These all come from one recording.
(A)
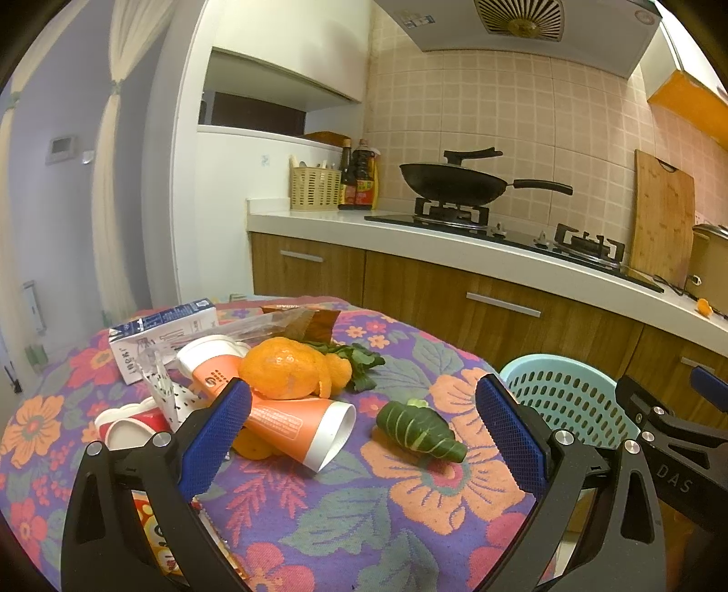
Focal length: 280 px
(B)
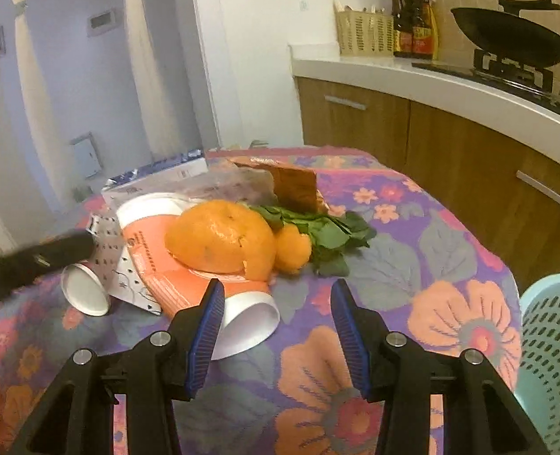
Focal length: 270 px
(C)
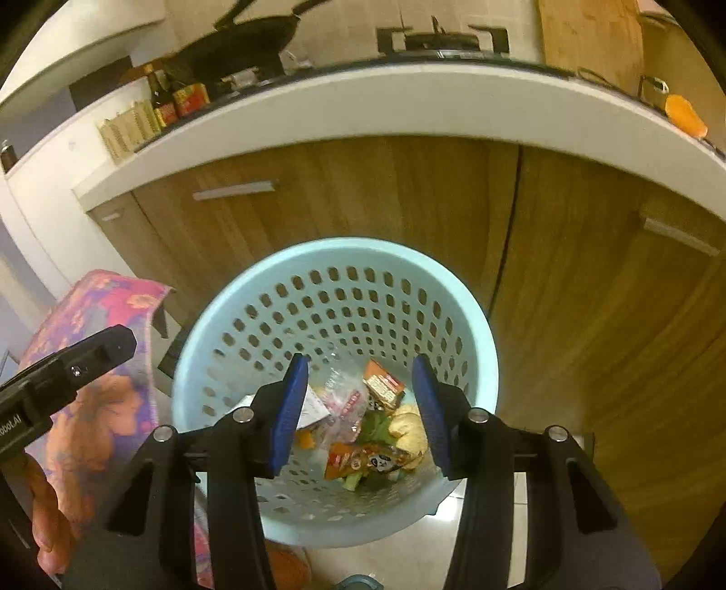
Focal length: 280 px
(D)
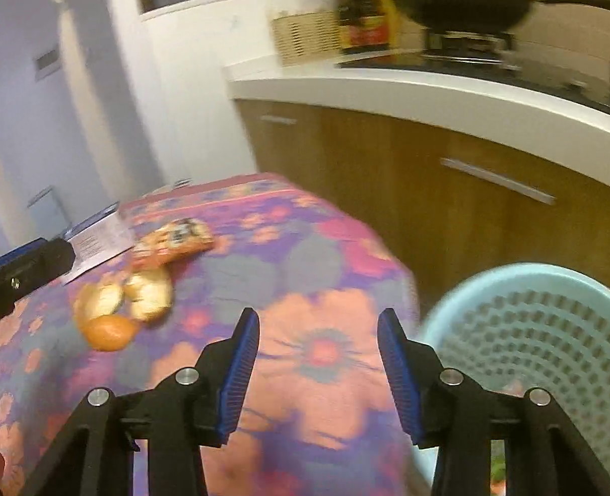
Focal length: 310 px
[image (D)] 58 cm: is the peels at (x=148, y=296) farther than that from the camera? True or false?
false

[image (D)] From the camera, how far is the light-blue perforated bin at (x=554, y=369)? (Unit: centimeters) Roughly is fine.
approx. 29 cm

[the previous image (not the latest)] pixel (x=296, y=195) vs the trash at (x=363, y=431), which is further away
the trash at (x=363, y=431)

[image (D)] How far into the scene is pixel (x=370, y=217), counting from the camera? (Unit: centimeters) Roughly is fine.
approx. 56 cm

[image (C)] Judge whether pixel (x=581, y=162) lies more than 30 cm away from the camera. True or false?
false

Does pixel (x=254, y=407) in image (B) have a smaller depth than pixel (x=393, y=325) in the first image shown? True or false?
true

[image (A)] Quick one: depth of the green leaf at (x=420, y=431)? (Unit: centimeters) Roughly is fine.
approx. 17 cm

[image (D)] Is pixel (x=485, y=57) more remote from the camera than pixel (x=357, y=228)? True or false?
true

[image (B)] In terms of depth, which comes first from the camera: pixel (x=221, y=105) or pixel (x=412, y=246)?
pixel (x=412, y=246)

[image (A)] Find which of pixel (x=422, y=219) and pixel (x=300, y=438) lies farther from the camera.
pixel (x=422, y=219)

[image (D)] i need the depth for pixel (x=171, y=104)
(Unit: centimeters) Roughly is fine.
approx. 66 cm

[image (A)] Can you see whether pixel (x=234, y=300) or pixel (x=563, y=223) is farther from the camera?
pixel (x=563, y=223)

